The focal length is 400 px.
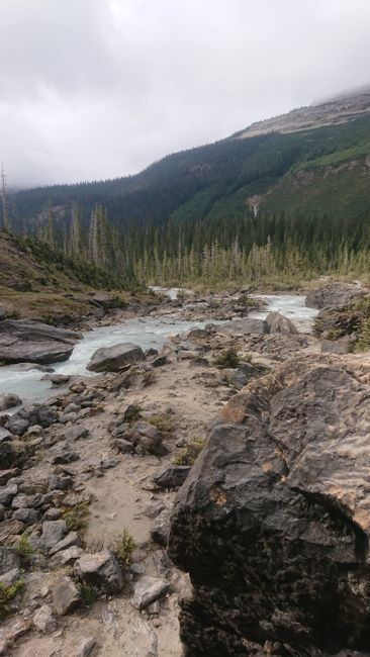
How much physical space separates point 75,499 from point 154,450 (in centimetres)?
244

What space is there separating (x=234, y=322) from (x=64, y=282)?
29.1 meters

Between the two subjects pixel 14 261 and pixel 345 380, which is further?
pixel 14 261

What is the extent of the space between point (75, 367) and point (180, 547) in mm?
19566

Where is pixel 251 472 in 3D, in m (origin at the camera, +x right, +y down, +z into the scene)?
(0.70, 1.52, 4.28)

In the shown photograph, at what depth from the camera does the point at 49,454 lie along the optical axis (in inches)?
426

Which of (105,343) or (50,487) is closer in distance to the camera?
(50,487)

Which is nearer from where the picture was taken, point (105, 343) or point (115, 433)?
point (115, 433)

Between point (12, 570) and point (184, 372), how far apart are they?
1162 cm

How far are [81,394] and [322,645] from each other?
44.1 ft

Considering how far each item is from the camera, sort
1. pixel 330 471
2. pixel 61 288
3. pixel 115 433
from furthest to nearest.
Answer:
pixel 61 288
pixel 115 433
pixel 330 471

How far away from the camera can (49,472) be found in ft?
32.1

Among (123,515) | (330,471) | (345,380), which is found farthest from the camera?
(123,515)

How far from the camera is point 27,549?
6.90m

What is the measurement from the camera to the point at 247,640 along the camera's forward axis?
4.12 m

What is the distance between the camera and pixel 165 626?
18.2 feet

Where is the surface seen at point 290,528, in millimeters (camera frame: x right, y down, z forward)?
(988, 1868, 3787)

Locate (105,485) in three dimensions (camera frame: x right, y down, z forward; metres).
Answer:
(-1.80, 3.56, 9.16)

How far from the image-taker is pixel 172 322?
39812 mm

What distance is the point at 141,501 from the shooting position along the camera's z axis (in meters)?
8.44

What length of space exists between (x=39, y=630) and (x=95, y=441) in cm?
611

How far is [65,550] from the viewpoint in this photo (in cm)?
687

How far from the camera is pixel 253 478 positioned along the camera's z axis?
4223 mm
